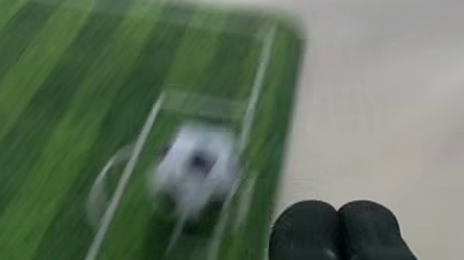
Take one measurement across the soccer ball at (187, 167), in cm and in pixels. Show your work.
True span ≈ 2.3 cm
Opposite edges: (162, 153), (232, 192)
Span in the image = √((232 - 162)² + (192 - 153)²) = 80 px
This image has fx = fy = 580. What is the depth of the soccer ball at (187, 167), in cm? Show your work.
Depth = focal length × true span / span in the image = 580 × 2.3 / 80 = 16.7 cm
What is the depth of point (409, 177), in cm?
17.6
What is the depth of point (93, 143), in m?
0.18
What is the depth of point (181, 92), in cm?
19.5
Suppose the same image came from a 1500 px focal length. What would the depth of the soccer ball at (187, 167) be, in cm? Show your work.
Depth = focal length × true span / span in the image = 1500 × 2.3 / 80 = 43.1 cm
